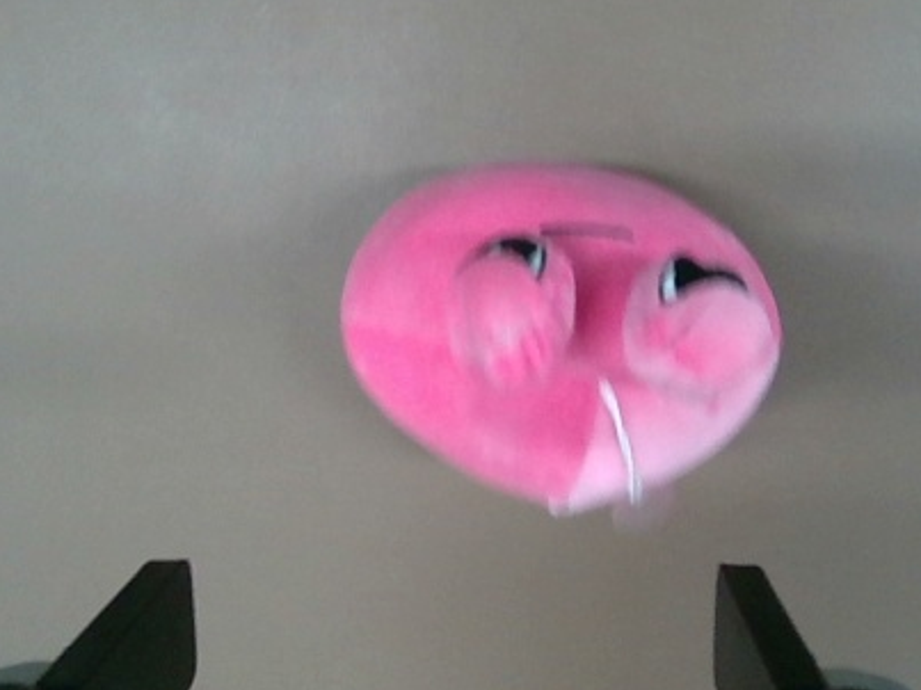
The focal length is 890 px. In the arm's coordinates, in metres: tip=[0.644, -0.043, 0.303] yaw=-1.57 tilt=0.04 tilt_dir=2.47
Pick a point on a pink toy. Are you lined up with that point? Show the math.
Pink toy: pixel (556, 323)
Spot straight below the gripper: (494, 391)
Gap right in the image ≈ 0.023 m
Gap up in the image ≈ 0.034 m
Image right, in the arm's axes = (cos(yaw), sin(yaw)) = (cos(-1.57), sin(-1.57)) = (0.001, -1.000)
Image up, in the arm's axes = (-sin(yaw), cos(yaw)) = (1.000, 0.001)
Move = gap right * image right + gap up * image up = 0.023 * (0.001, -1.000) + 0.034 * (1.000, 0.001) = (0.034, -0.023) m
Target = tip + move = (0.644, -0.043) + (0.034, -0.023) = (0.678, -0.066) m
Length of the move = sqrt(0.034^2 + (-0.023)^2) = 0.041 m
Lined up (within 0.02 m)? 0.041 >= 0.02, so no
